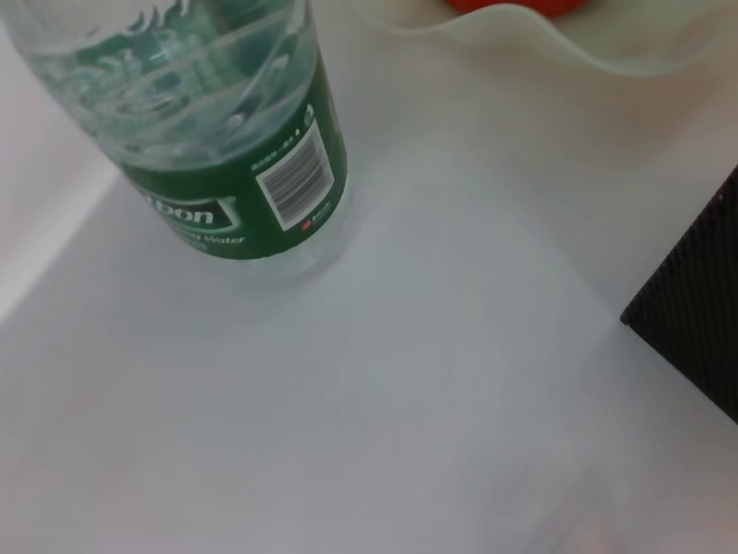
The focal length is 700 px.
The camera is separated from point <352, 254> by 234 millimetres.
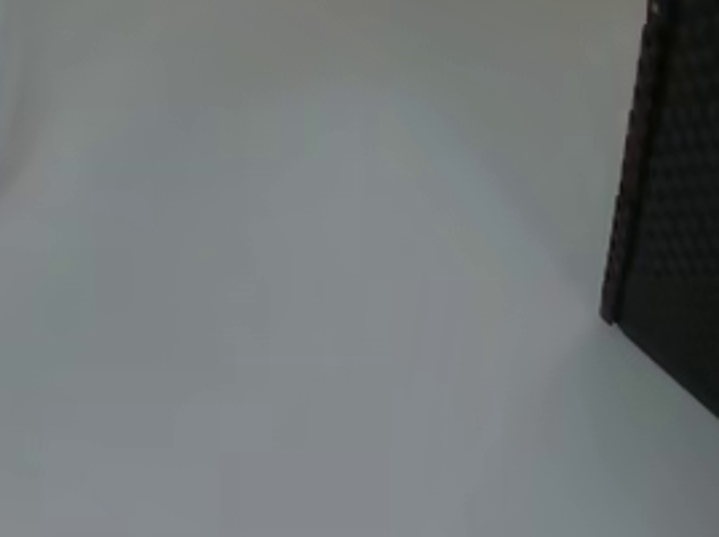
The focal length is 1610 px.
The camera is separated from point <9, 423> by 232 millimetres.
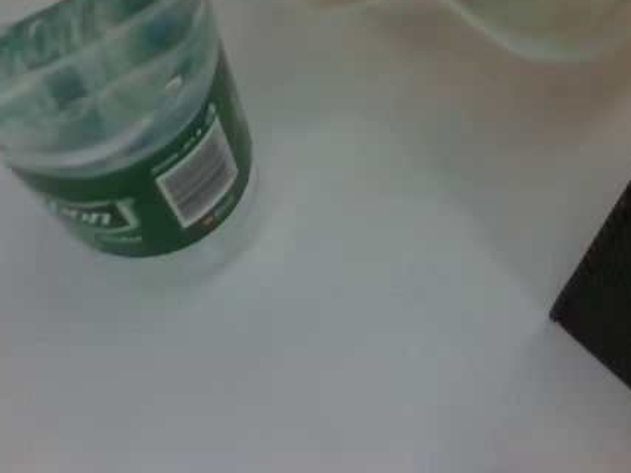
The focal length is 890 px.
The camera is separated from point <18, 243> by 277 millimetres.
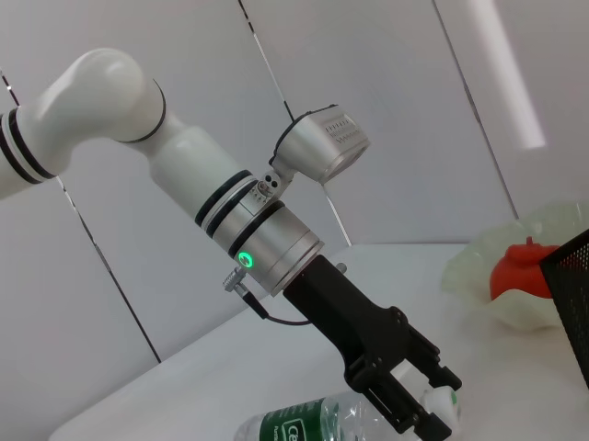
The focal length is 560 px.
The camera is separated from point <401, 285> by 760 millimetres.
